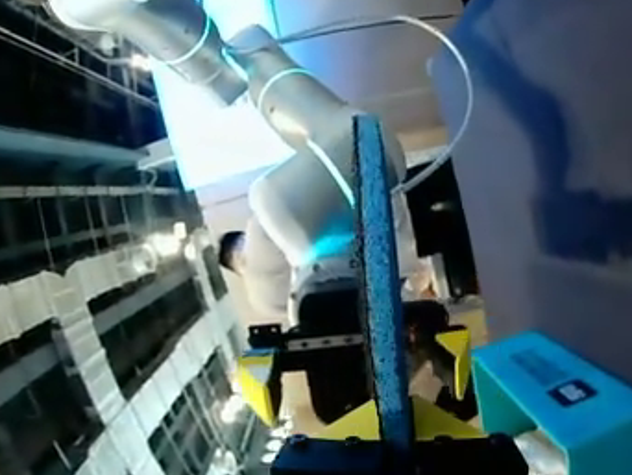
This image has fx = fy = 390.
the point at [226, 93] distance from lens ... 24 in
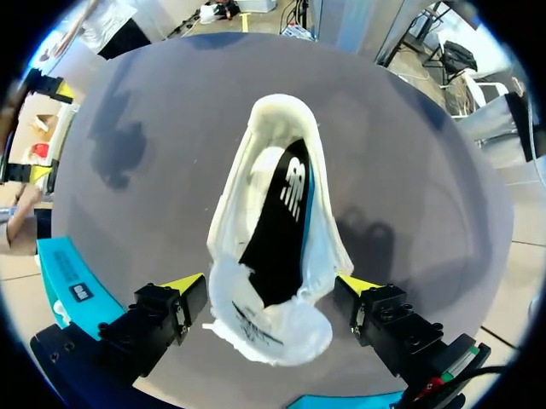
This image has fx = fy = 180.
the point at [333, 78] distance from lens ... 9 in
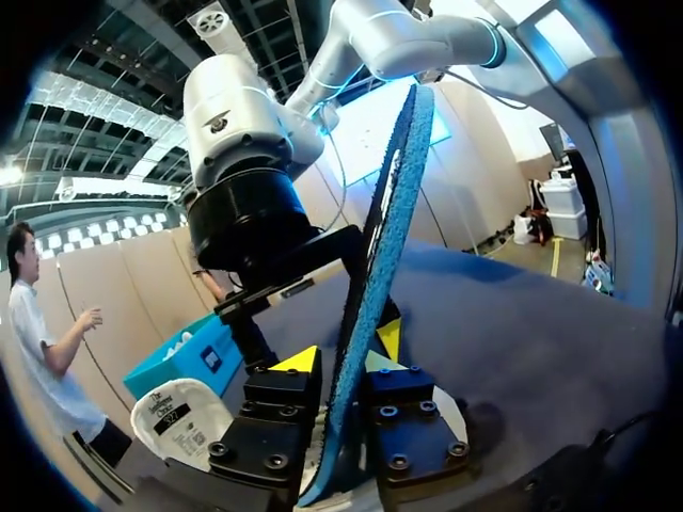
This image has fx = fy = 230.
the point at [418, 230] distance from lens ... 83 in
